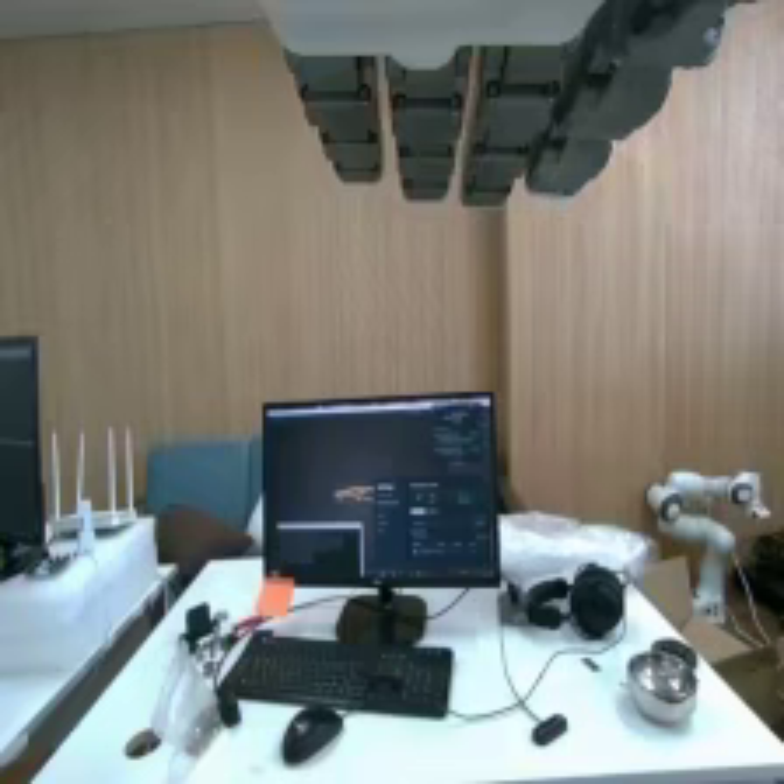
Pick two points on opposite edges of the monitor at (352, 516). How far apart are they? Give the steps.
Actual size ≈ 51.9 cm
Endpoints: (268, 521), (495, 509)
Size in the image = √((495 - 268)² + (521 - 509)²) = 227 px
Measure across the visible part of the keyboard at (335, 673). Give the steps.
Actual size ≈ 43.1 cm
Endpoints: (238, 664), (450, 684)
Size in the image = √((450 - 238)² + (684 - 664)²) = 213 px
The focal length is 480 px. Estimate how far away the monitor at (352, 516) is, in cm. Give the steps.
Depth = focal length · actual size / size in the image = 480 · 51.9 / 227 = 109.7 cm
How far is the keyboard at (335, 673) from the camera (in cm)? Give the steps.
Depth = focal length · actual size / size in the image = 480 · 43.1 / 213 = 97.1 cm
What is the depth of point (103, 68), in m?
2.68
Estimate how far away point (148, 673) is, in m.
0.98
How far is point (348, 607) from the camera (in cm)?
114.5
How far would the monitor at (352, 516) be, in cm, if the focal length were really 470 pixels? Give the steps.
Depth = focal length · actual size / size in the image = 470 · 51.9 / 227 = 107.5 cm
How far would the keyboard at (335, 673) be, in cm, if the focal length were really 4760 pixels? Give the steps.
Depth = focal length · actual size / size in the image = 4760 · 43.1 / 213 = 963.2 cm
